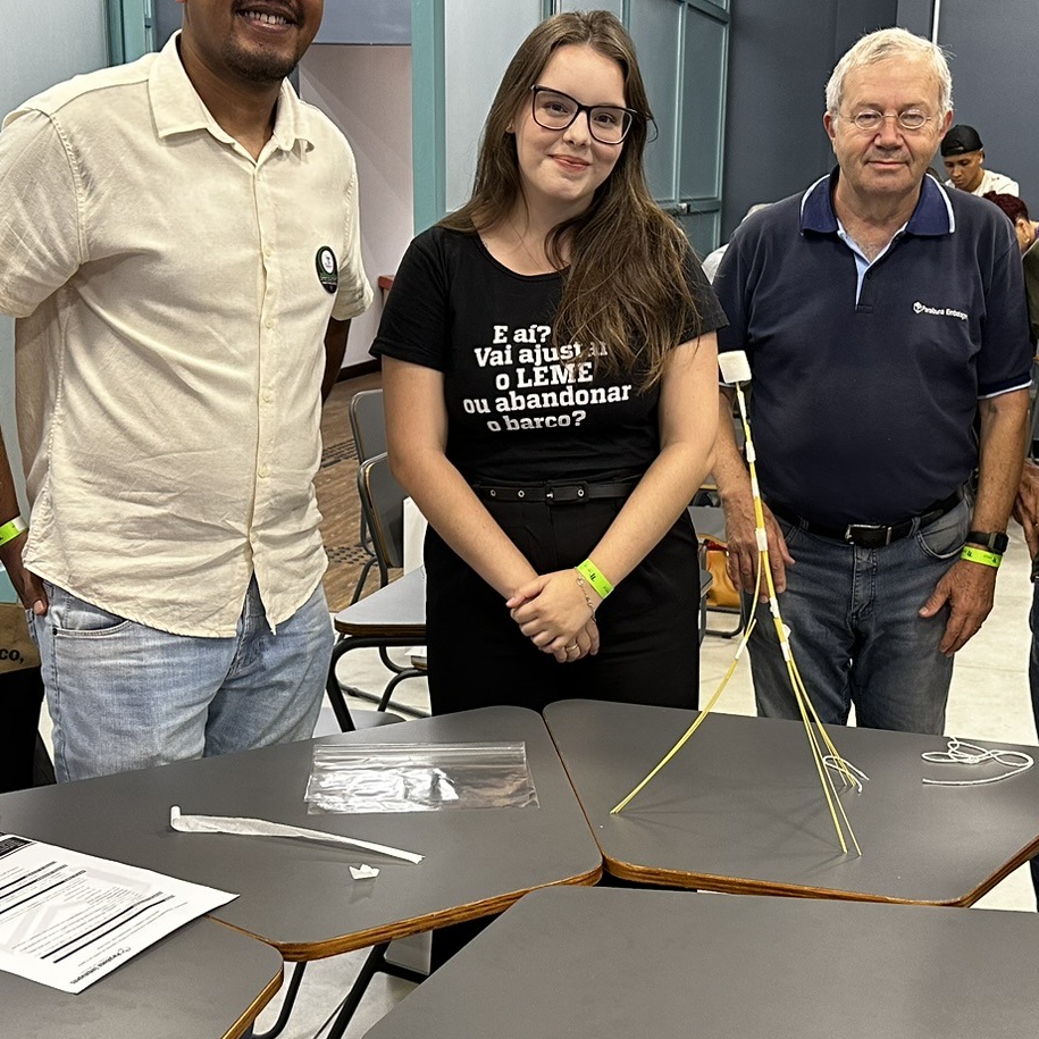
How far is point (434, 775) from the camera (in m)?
1.811
